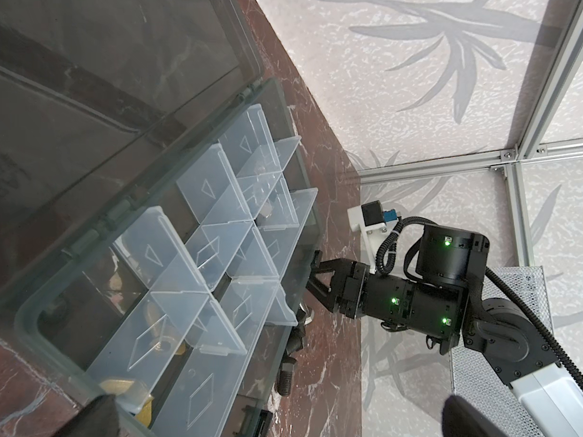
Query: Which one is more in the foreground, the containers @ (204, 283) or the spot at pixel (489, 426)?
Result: The spot at pixel (489, 426)
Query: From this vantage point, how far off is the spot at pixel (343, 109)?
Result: About 26.8 inches
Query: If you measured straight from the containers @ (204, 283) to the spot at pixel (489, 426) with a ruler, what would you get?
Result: About 6.2 inches
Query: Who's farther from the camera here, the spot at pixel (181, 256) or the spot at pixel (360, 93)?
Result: The spot at pixel (360, 93)
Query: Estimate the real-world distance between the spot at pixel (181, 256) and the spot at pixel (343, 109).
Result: About 22.6 inches
